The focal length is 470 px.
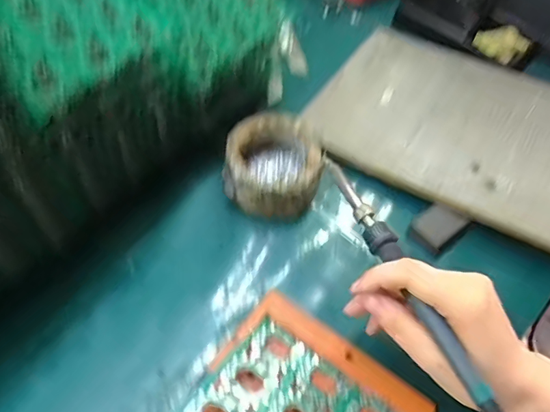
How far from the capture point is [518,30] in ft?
1.744

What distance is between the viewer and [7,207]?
0.322 meters

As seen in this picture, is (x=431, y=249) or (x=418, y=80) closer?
(x=431, y=249)

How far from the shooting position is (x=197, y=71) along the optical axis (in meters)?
0.388

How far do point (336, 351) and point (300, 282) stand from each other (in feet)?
0.221

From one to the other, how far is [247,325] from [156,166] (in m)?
0.169

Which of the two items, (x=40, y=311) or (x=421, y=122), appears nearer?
(x=40, y=311)

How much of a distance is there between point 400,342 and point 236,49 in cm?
26.0

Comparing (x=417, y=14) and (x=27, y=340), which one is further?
(x=417, y=14)

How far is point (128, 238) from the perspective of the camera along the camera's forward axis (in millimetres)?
402

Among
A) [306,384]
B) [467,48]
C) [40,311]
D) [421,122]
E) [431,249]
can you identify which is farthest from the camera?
[467,48]

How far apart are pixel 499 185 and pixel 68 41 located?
1.181ft

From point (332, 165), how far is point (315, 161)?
3.02 inches

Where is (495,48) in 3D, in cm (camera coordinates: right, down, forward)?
(24.5, -17.6, 52.7)

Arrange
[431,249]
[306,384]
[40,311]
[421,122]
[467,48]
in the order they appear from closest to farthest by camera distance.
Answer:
1. [306,384]
2. [40,311]
3. [431,249]
4. [421,122]
5. [467,48]

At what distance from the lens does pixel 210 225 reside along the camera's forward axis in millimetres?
408

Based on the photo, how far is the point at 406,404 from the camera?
0.320m

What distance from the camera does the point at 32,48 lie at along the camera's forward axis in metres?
0.297

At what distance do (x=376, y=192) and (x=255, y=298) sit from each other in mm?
157

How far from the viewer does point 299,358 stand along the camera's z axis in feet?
1.087

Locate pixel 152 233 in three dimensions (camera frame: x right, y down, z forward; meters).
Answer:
(-0.105, 0.024, 0.405)

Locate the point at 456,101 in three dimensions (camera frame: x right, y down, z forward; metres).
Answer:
(0.179, -0.103, 0.469)

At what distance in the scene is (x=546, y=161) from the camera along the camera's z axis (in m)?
0.427
